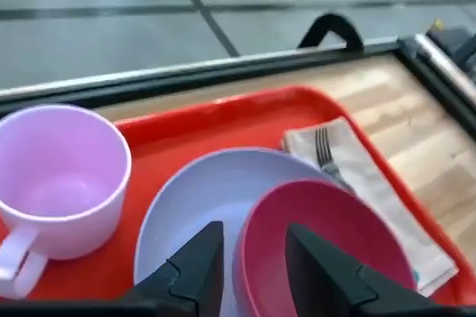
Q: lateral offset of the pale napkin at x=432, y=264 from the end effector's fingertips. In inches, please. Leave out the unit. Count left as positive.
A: -9.1
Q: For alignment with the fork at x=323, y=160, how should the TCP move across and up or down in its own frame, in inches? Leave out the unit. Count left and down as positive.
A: -4.3, 2.3
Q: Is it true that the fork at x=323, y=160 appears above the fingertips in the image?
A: Yes.
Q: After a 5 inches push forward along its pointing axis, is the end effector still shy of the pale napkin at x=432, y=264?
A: Yes.
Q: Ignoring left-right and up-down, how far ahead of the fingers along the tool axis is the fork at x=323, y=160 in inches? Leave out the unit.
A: 12.0
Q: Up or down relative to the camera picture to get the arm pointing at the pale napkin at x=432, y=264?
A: down
